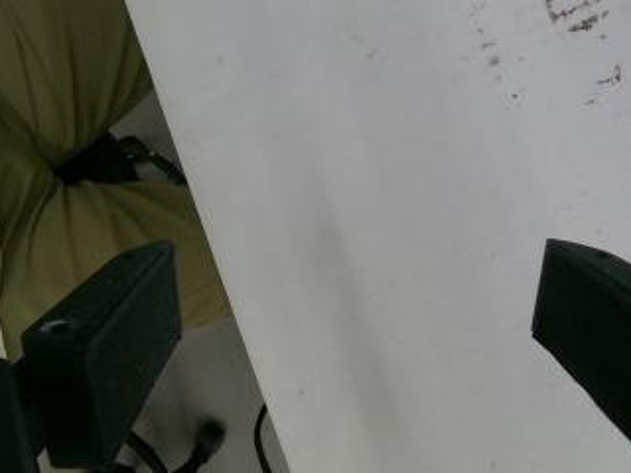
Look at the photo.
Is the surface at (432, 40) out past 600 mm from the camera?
No
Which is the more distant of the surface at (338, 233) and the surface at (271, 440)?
surface at (271, 440)
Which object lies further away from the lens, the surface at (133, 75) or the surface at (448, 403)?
surface at (133, 75)
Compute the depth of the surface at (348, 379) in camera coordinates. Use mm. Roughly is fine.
231
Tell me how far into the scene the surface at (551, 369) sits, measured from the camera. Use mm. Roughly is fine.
226
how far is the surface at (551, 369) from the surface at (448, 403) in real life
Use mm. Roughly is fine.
57
